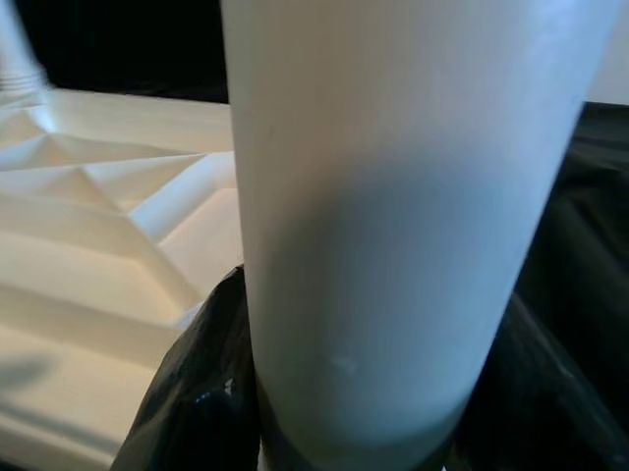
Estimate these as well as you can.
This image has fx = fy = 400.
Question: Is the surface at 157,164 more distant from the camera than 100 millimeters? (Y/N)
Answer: Y

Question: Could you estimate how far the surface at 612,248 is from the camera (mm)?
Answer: I'd estimate 225 millimeters.

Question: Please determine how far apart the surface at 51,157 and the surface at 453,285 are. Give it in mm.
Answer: 352 millimeters

